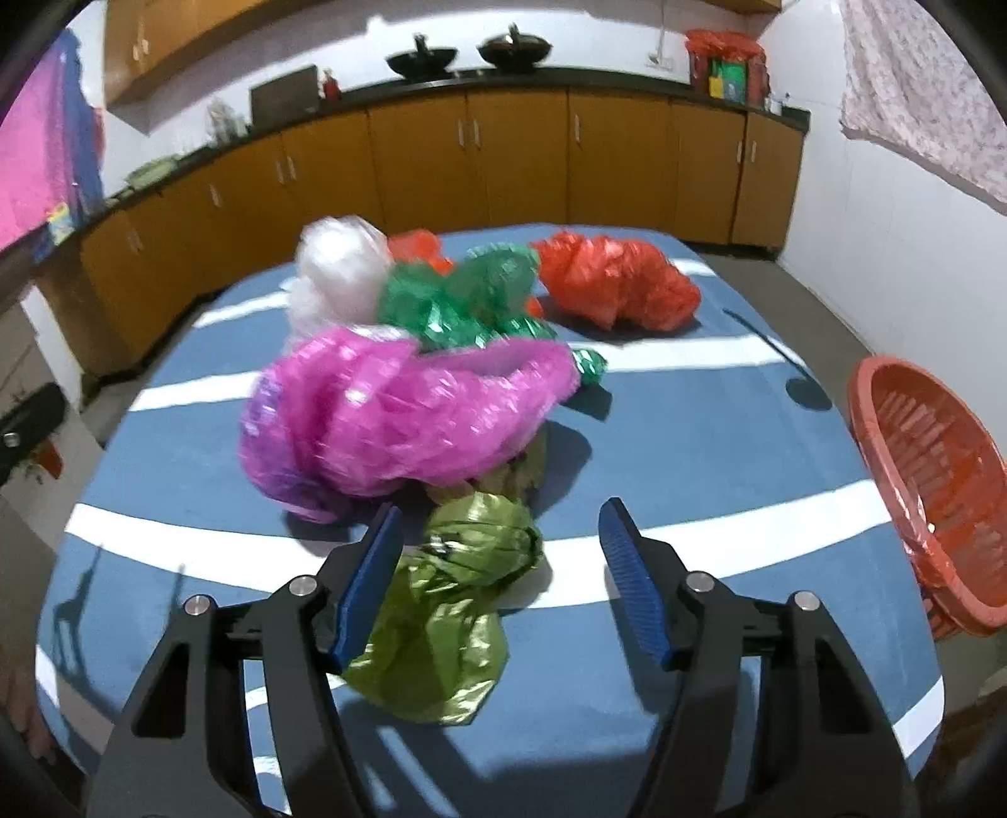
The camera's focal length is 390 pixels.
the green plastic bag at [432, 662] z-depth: 10.4 cm
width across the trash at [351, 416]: 5.3 cm
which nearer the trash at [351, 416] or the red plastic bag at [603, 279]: the trash
